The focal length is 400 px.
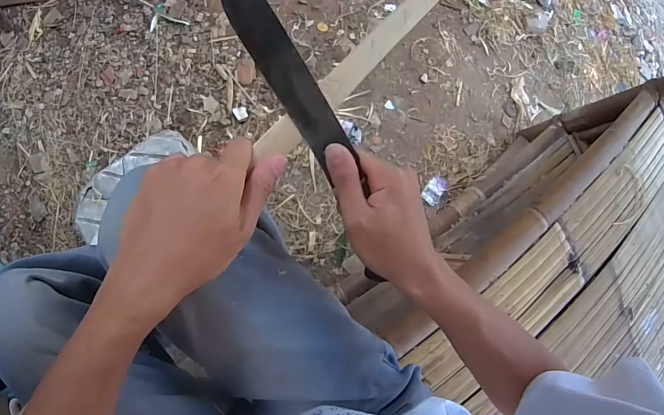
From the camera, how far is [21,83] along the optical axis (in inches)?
41.19

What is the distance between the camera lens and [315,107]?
0.277m

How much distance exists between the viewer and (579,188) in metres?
0.672

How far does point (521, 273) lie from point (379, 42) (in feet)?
1.614

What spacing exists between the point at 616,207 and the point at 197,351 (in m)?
0.808

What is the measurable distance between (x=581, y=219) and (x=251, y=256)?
0.642 metres

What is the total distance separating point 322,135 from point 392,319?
0.360 meters

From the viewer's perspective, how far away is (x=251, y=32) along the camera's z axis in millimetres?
243

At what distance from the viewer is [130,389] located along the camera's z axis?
11.02 inches

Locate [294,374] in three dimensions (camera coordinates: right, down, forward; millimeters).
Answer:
(-29, 137, 310)

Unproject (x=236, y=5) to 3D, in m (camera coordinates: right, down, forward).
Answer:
(-0.059, -0.131, 0.230)

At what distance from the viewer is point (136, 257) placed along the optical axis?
22.0 centimetres

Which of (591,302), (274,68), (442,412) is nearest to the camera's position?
(274,68)

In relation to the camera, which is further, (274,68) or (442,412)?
(442,412)

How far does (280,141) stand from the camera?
28.1 centimetres

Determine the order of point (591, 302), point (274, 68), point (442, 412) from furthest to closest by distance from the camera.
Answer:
point (591, 302)
point (442, 412)
point (274, 68)

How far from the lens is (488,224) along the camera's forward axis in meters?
1.028

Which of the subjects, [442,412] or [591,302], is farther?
[591,302]

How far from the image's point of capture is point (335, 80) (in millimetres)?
292

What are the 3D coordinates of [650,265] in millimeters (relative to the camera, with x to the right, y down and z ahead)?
(731, 131, 694)

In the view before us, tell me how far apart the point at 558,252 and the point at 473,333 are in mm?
438

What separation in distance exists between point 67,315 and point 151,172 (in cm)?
14.6
